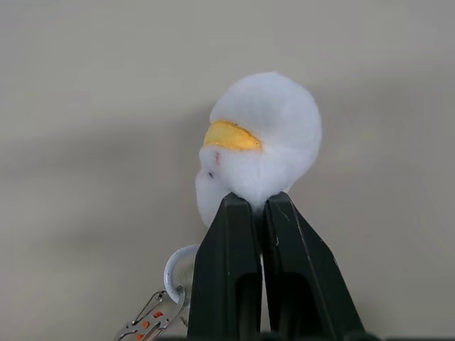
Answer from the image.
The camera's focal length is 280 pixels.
Can you tell how far the white fluffy charm is from the camera? Report lengths in millimetres.
Answer: 86 millimetres
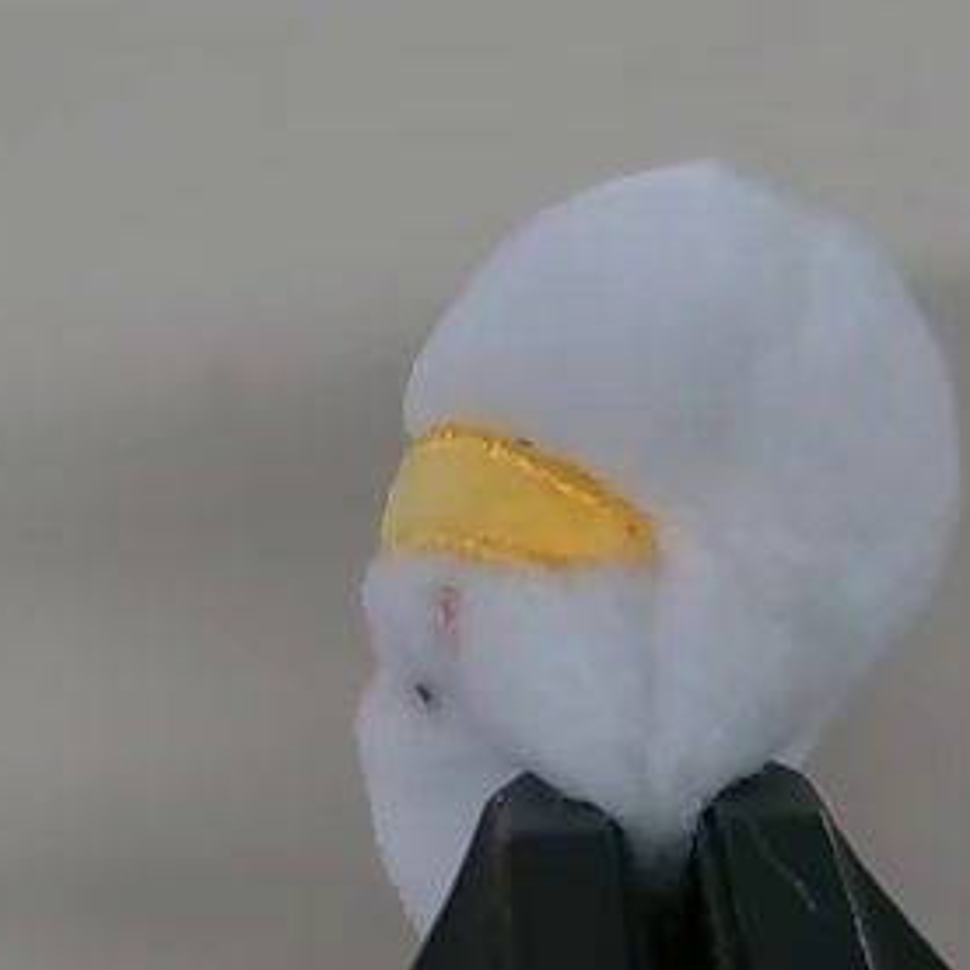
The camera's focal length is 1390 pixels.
Can you tell how far the white pompom charm is from the camera? Report lengths in millimetres.
Answer: 87 millimetres
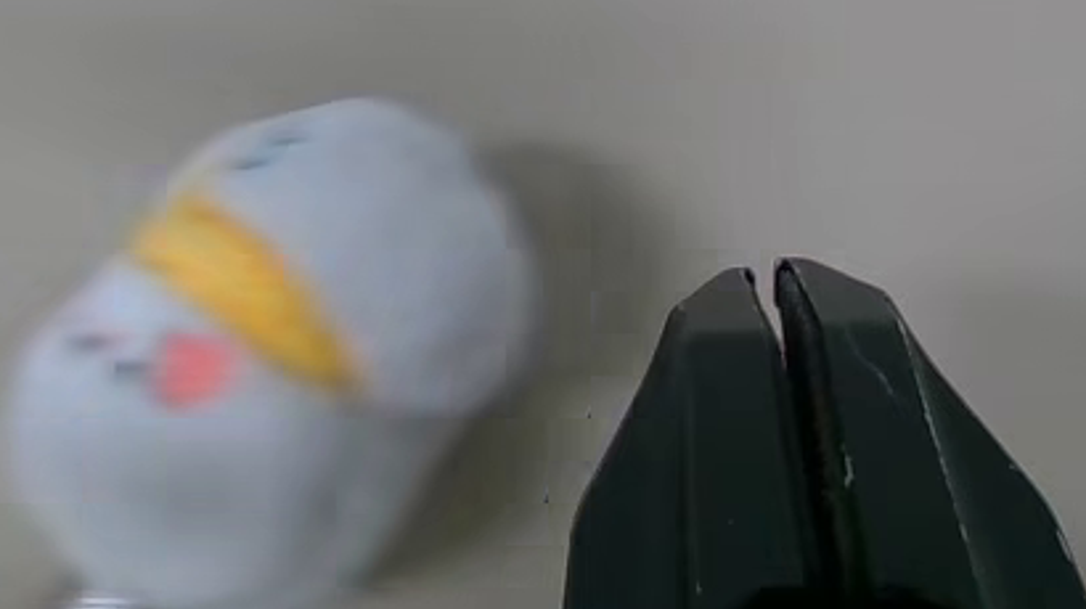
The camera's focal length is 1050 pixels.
Can you tell how far the small white plush charm is from the camera? Report lengths in millimetres.
Answer: 124 millimetres
